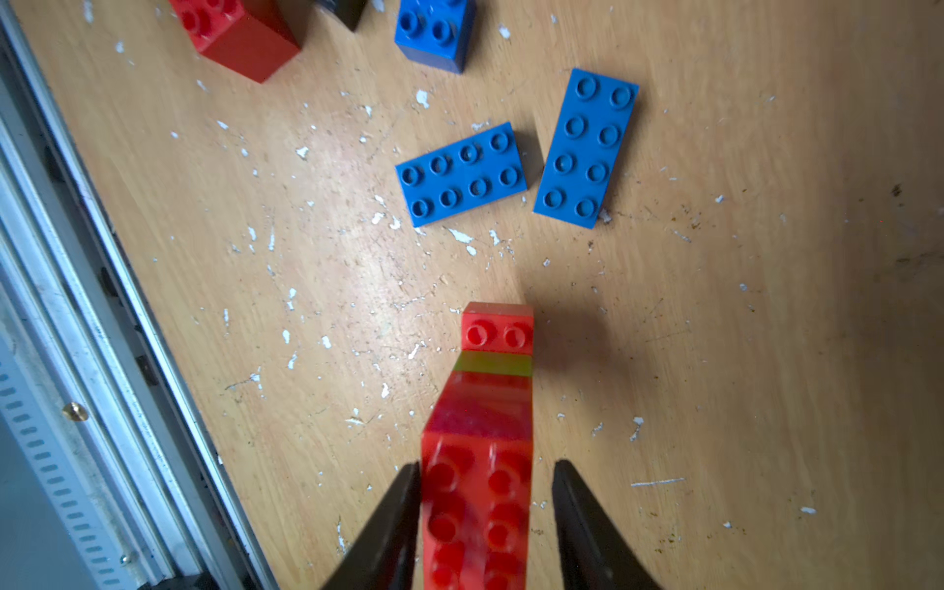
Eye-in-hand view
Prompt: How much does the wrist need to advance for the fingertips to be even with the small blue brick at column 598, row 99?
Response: 4.3 inches

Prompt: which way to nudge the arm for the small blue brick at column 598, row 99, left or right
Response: right

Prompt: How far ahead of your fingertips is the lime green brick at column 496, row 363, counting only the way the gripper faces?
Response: 1.7 inches

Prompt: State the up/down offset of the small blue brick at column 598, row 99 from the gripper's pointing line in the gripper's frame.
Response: up: 3.7 inches

